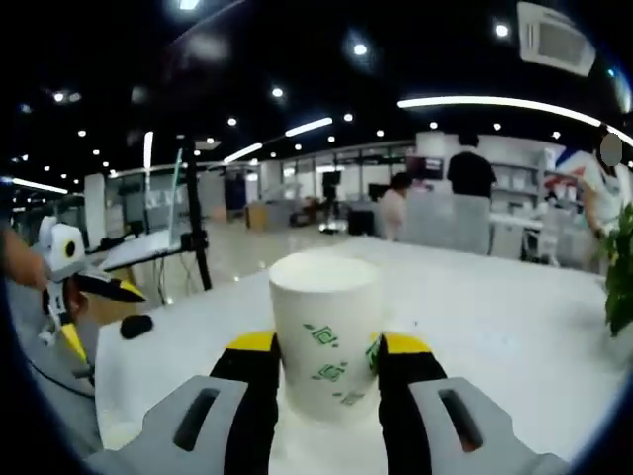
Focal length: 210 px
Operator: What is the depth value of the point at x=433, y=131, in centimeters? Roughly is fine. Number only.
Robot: 408
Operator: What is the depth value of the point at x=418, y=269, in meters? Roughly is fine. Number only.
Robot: 0.66
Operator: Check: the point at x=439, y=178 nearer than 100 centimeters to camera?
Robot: Nope
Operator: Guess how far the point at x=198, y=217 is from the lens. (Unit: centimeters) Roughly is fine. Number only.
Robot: 60
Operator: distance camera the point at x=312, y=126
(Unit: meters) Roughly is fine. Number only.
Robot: 4.11
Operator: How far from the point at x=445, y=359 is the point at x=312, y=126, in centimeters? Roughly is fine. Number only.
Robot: 474
